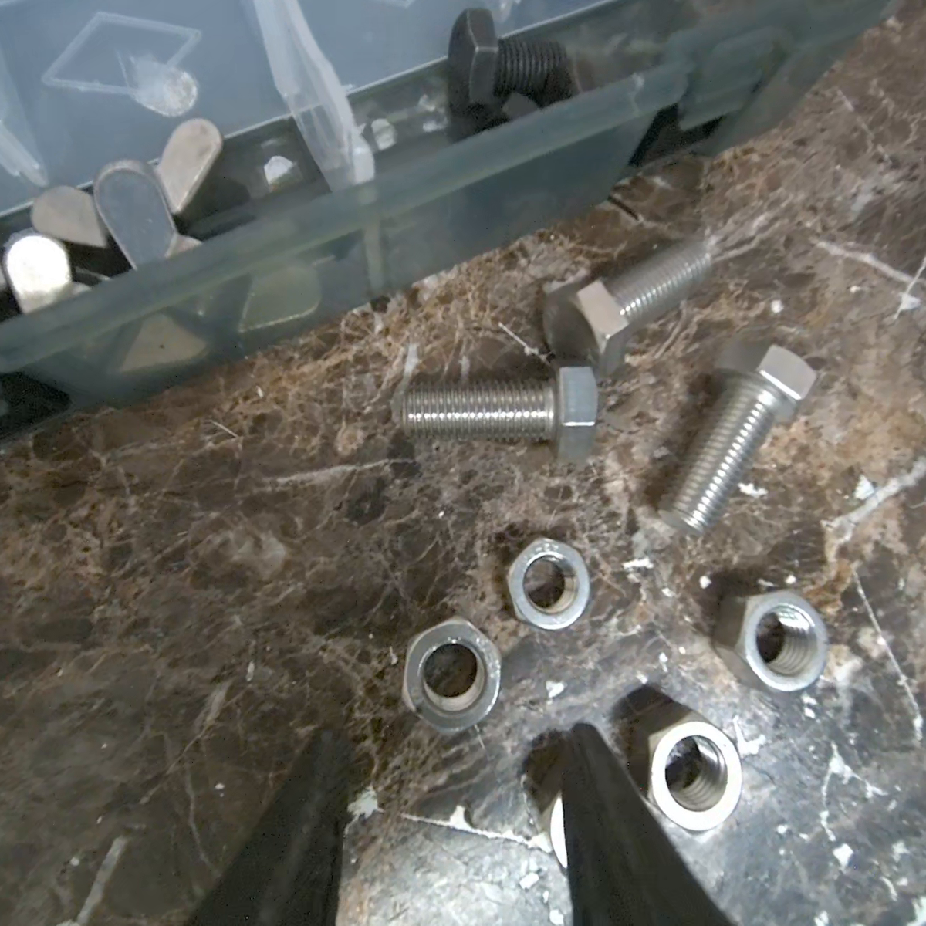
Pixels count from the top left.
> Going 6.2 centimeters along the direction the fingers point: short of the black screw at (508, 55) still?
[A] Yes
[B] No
A
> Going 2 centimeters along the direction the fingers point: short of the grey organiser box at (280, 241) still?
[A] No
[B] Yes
B
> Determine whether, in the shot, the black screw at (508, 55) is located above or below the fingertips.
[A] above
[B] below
A
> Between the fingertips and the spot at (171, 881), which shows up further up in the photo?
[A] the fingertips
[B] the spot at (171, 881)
A
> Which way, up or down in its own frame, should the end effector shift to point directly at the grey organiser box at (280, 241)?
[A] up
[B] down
A
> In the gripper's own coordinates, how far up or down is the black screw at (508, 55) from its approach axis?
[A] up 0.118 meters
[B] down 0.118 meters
A
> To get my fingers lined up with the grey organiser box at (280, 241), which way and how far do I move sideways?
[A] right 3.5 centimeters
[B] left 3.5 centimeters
B
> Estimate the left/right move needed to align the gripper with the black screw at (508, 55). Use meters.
Right 0.016 meters
